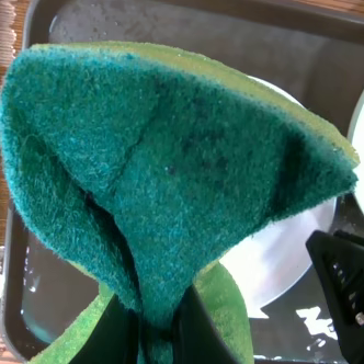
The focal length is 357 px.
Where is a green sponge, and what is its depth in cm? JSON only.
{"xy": [170, 178], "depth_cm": 7.1}
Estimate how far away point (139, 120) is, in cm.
6.7
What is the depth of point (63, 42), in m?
0.237
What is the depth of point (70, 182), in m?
0.074
